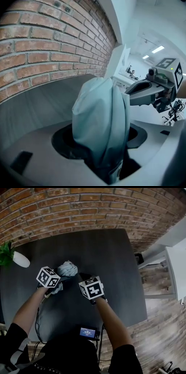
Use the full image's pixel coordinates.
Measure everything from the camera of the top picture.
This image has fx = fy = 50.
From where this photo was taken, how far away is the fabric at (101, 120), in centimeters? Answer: 6.4 centimeters.
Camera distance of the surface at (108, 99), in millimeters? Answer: 72 millimeters.
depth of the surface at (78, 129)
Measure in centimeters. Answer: 6.5 centimeters.
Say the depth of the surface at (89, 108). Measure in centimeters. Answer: 6.8 centimeters.
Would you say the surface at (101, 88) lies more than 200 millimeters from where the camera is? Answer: No.
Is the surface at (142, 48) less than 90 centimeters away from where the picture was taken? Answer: No.
